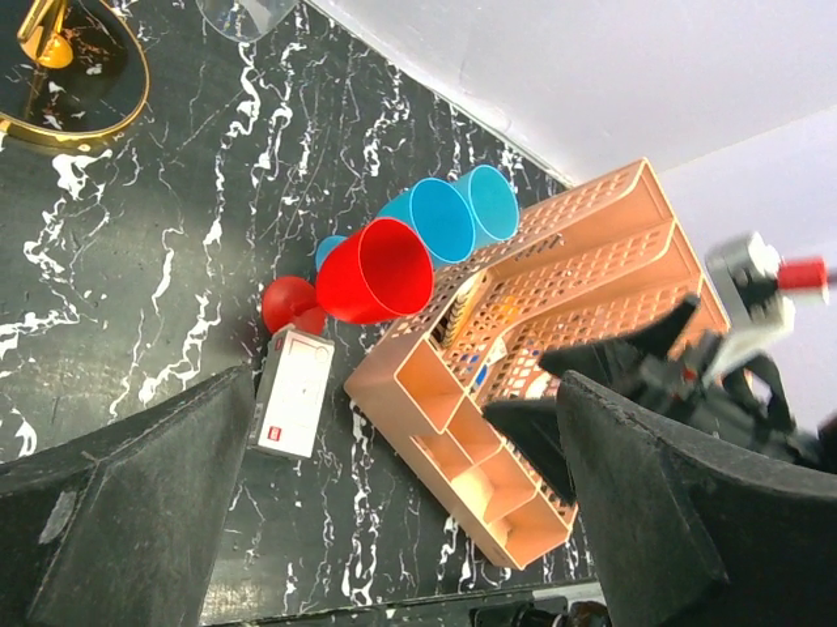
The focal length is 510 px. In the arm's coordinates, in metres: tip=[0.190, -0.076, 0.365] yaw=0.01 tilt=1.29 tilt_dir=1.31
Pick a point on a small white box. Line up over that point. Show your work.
Small white box: at (297, 362)
Spot straight below the gripper: (99, 441)
Offset right in the image ≈ 0.147 m
Offset up in the image ≈ 0.082 m
Image right, in the arm's axes = (cos(yaw), sin(yaw)) = (cos(0.01), sin(0.01)) = (1.000, 0.010)
Image up, in the arm's axes = (-sin(yaw), cos(yaw)) = (-0.010, 1.000)
Move = offset right × image right + offset up × image up = 0.147 × (1.000, 0.010) + 0.082 × (-0.010, 1.000) = (0.146, 0.083) m
New position = tip + move = (0.190, -0.076) + (0.146, 0.083) = (0.336, 0.007) m
Distance to move = √(0.146² + 0.083²) = 0.168 m
Lined up to begin with (within 0.02 m)? 0.168 ≥ 0.02, so no
